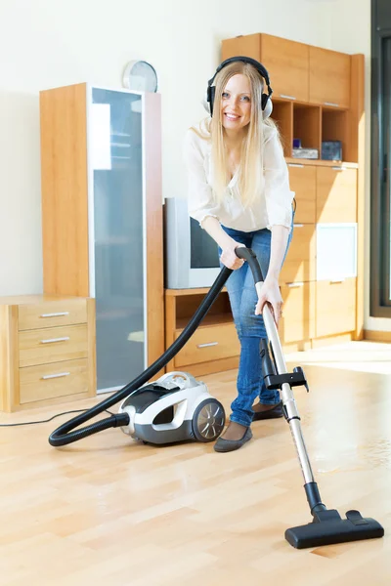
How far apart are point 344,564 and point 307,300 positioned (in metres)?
3.60

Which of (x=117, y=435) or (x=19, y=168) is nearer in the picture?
(x=117, y=435)

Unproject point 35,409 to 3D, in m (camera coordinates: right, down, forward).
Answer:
(-0.71, 0.52, 3.62)

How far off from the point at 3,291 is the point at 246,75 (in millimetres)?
1968

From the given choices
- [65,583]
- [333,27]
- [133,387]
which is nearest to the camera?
[65,583]

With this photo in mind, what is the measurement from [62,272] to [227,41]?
2.06 metres

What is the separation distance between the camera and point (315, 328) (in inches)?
216

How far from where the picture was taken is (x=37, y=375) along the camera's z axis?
365cm

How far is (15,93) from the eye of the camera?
405 cm

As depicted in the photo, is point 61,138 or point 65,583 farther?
point 61,138

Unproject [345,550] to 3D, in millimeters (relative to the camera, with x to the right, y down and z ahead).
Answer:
(359, 616, 1938)

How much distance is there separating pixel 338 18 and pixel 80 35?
96.6 inches

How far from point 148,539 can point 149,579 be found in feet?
0.81

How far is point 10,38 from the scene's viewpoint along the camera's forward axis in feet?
13.1

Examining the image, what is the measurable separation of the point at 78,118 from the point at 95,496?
6.89 feet

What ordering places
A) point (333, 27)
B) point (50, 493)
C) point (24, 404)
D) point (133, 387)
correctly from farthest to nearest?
point (333, 27), point (24, 404), point (133, 387), point (50, 493)

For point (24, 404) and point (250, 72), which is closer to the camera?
point (250, 72)

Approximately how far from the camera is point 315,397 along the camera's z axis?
383 centimetres

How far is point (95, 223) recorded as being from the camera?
3.93 metres

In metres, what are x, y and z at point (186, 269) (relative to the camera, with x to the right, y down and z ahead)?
(-0.05, -0.13, 4.34)

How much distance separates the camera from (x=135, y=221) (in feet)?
13.5

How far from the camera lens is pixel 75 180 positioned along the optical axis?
3.95 m

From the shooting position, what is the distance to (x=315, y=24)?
19.5 ft
